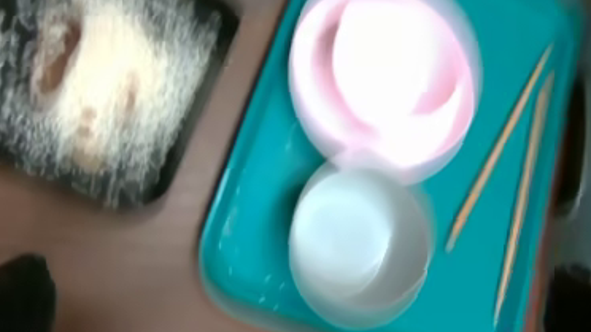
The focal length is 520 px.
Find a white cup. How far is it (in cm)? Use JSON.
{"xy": [361, 231], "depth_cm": 44.3}
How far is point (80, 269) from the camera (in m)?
0.371
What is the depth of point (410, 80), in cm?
44.5
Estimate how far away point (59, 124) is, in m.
0.383
